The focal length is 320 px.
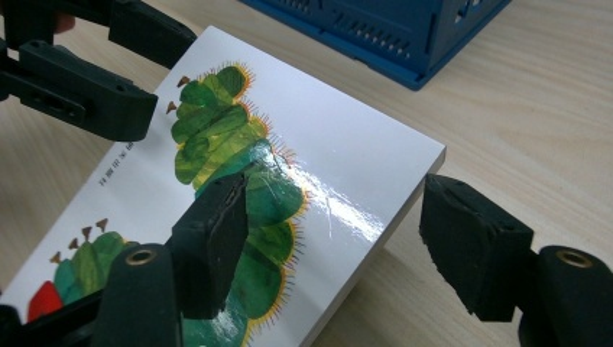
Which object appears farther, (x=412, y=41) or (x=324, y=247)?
(x=412, y=41)

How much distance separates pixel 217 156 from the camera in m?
0.121

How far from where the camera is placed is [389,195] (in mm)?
86

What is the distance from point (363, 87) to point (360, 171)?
124 mm

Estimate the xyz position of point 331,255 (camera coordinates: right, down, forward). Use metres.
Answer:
(0.007, 0.023, 0.086)

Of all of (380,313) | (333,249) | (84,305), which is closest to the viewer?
(84,305)

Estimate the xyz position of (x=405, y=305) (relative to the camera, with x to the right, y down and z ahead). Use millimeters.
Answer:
(42, 57, 133)

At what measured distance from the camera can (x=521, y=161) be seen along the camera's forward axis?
0.158 meters

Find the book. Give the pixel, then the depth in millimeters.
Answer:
(289, 166), 98 millimeters

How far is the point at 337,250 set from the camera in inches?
3.38

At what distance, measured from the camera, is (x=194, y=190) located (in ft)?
0.361

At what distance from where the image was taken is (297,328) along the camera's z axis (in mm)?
83

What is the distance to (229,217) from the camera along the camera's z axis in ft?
0.250

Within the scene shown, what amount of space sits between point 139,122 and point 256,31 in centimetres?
16.6

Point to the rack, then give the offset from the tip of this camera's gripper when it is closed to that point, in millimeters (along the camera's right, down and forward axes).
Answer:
(404,28), offset (46, -87, 62)

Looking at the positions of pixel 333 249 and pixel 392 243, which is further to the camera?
pixel 392 243

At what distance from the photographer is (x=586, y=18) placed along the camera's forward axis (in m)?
0.201

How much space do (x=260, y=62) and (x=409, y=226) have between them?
0.100m
